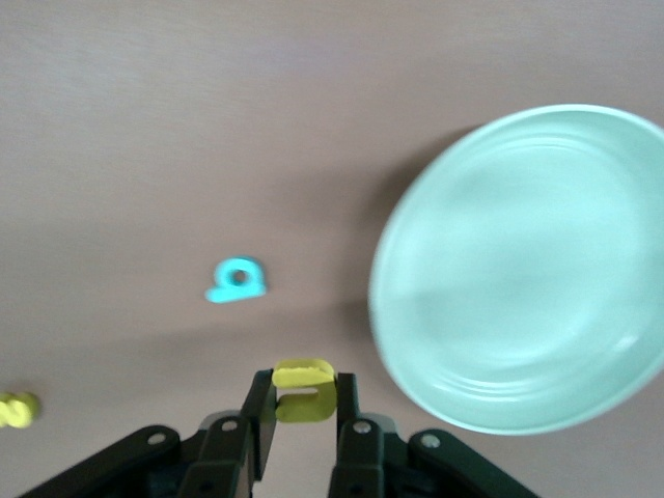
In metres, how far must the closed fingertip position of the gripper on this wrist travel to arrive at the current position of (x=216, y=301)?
0.10

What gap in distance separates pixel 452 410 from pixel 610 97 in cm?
20.6

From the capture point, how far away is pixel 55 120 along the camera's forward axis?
0.682ft

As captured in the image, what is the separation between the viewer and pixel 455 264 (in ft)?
0.79

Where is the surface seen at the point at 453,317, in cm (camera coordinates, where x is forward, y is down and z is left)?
(25.2, 4.2, -7.5)

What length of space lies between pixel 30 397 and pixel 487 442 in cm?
30.8

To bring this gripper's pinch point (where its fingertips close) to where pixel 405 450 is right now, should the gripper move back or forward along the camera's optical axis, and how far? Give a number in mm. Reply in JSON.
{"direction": "back", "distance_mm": 51}

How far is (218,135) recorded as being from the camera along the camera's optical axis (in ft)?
0.71

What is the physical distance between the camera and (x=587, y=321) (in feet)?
0.85

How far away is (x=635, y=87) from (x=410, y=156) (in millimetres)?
131

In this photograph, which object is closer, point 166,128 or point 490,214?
point 166,128

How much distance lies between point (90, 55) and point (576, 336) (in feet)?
1.07

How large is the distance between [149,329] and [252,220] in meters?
0.09

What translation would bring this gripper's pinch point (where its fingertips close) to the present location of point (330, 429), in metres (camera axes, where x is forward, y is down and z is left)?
(0.112, 0.063, -0.008)

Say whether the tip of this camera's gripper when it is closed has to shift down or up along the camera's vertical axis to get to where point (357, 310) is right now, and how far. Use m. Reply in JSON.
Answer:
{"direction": "up", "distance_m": 0.023}

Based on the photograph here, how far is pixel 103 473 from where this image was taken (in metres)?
0.10

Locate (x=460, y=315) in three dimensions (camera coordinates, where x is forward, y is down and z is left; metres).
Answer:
(0.251, 0.041, -0.079)

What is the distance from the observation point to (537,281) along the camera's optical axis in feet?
0.82

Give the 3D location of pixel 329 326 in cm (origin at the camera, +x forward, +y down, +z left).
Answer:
(25.1, 4.7, 0.3)

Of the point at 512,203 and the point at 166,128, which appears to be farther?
the point at 512,203

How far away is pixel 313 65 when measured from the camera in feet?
0.68

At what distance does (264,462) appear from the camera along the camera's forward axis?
13.3cm

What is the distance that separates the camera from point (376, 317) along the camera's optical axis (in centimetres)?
22.0

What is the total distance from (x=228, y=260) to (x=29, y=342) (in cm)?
13.6
